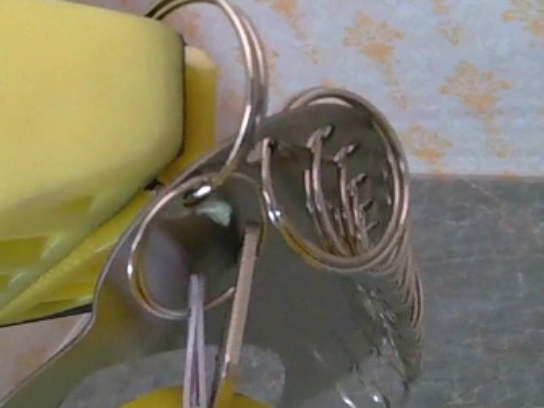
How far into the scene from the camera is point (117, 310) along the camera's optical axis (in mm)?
96

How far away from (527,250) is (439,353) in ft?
0.364

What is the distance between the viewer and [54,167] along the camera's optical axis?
0.065m

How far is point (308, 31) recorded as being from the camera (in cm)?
58.6

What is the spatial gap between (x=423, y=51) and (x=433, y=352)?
242 mm

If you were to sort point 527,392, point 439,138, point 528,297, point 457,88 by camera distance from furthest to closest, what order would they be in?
point 439,138, point 457,88, point 528,297, point 527,392

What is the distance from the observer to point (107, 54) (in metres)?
0.065

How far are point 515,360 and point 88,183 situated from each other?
1.482 ft

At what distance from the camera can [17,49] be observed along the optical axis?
0.065 meters

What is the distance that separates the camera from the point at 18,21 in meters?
0.065

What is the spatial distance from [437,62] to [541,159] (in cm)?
12.3

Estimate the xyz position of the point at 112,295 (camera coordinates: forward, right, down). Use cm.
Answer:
(9.3, -2.4, 1.4)

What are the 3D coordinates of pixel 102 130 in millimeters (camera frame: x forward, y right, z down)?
(65, -18, -8)

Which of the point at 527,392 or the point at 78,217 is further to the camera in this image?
the point at 527,392

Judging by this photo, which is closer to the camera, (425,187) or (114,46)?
(114,46)

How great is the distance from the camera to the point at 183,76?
0.068 meters

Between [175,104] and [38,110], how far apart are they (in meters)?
0.015

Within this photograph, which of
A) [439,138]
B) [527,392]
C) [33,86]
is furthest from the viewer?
[439,138]

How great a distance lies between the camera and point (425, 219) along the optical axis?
0.602m

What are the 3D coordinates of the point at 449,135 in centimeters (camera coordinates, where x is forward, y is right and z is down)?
(59.5, 16.0, -6.3)

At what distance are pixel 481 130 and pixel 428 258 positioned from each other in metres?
0.121

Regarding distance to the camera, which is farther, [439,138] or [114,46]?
[439,138]

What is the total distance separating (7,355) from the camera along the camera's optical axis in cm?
78.3
